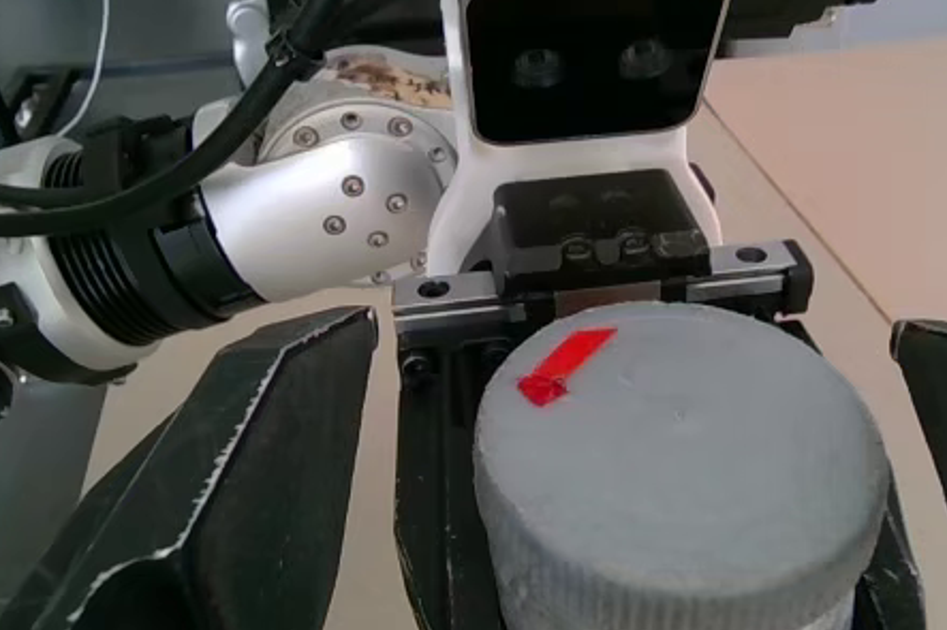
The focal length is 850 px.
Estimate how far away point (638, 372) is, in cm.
10.1
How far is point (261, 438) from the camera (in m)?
0.070
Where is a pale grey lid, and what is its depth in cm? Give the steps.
Location: (691, 500)
Edges: (477, 476), (888, 476)
Span in pixels = 888 - 477 = 411 px
Real span ≈ 4.4 cm
Depth = focal length · real span / span in pixels = 850 · 4.4 / 411 = 9.1 cm
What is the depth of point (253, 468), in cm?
6.7
